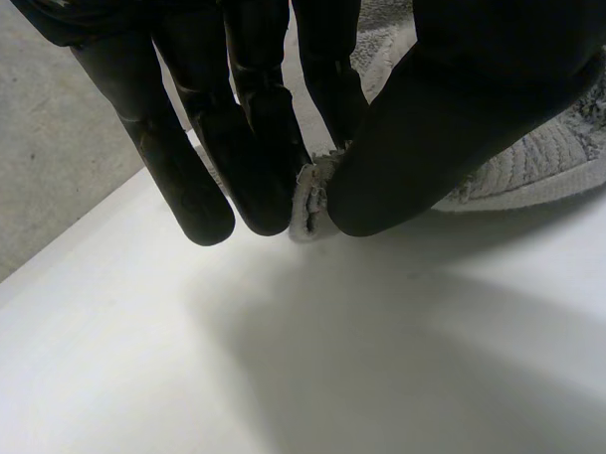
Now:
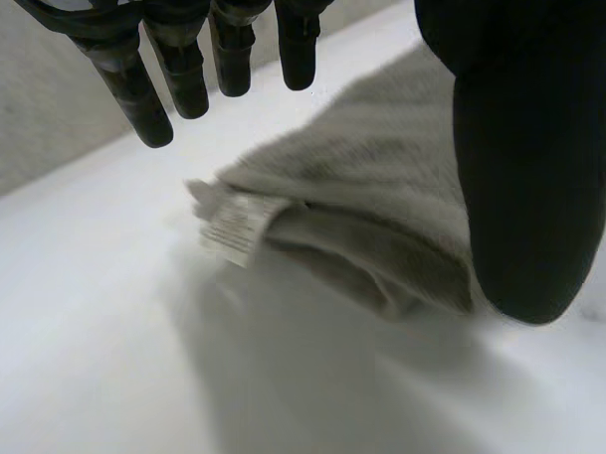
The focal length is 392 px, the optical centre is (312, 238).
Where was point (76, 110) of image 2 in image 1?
out of view
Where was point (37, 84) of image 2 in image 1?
out of view
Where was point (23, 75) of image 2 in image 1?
out of view
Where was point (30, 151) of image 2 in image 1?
out of view
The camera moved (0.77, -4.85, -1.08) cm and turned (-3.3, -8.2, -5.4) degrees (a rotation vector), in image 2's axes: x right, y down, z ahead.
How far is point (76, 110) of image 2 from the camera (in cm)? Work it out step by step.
Same point in image 1: out of view, so can't triangulate
Depth by eye ≈ 54.2 cm
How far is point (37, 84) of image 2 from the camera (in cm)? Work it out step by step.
Same point in image 1: out of view, so can't triangulate
Depth by eye ≈ 51.5 cm
